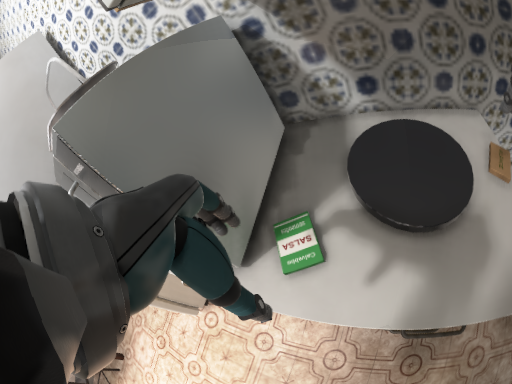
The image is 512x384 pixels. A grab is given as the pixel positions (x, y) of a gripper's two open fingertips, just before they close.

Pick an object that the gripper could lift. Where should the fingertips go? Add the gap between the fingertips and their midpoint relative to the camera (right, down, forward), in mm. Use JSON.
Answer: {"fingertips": [[274, 251], [322, 233]], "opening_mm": 90, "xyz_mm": [73, 89, 328]}

